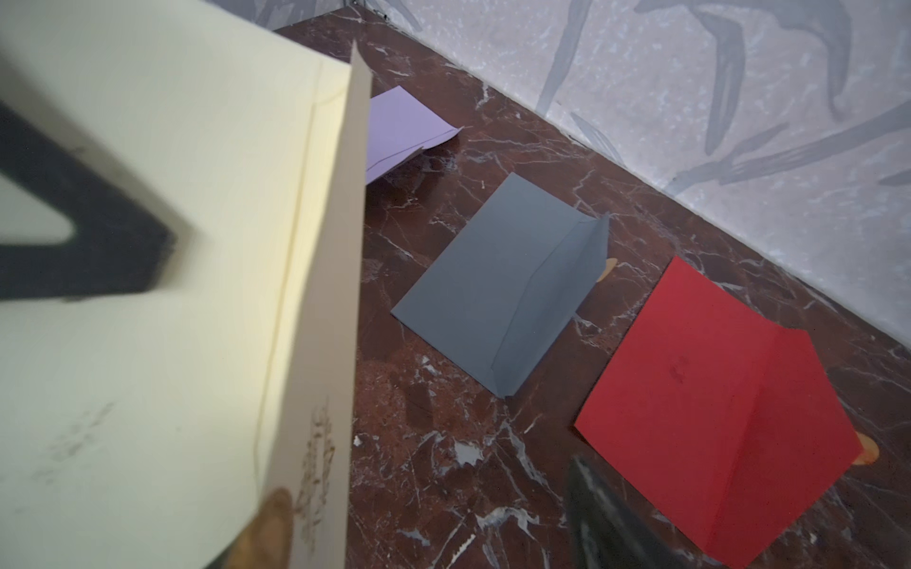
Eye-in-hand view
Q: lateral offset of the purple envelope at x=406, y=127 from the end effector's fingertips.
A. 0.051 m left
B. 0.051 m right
A.
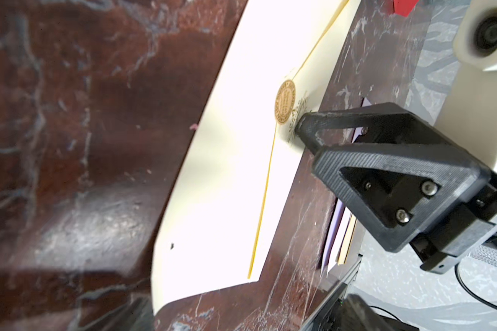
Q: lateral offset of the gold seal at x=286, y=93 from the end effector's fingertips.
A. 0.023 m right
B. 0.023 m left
A.
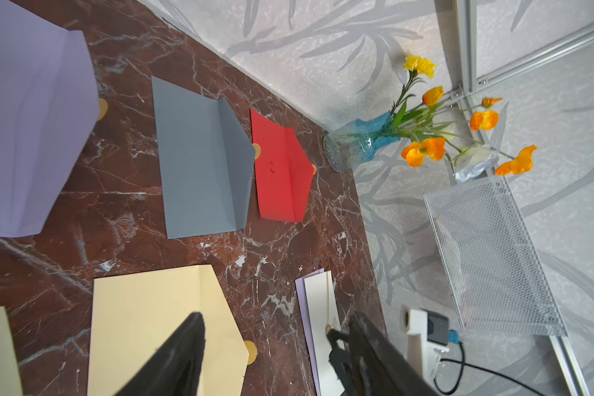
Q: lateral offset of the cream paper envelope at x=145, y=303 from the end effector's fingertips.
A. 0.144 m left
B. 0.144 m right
A.
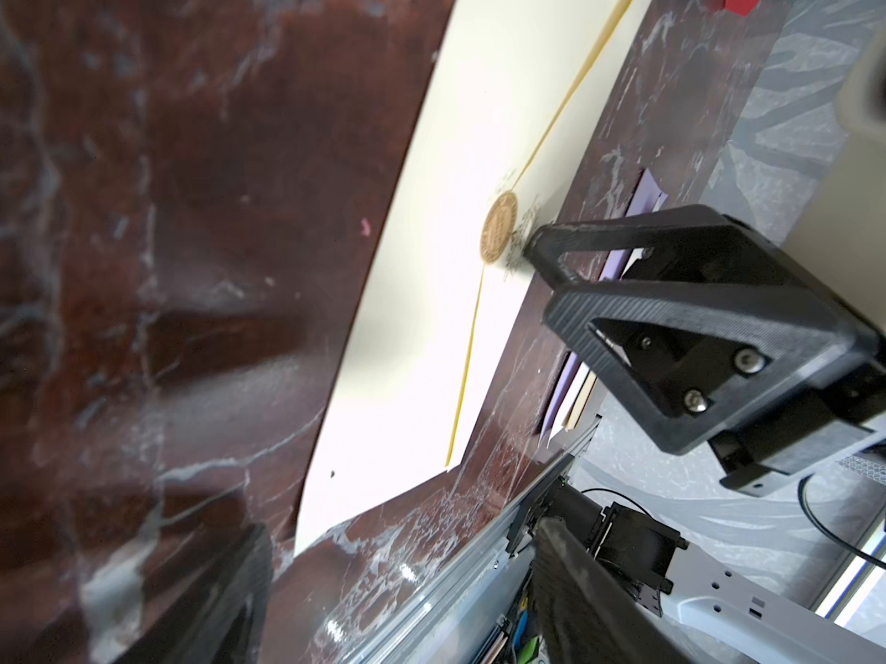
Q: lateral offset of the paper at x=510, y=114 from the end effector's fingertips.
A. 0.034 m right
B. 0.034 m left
A.
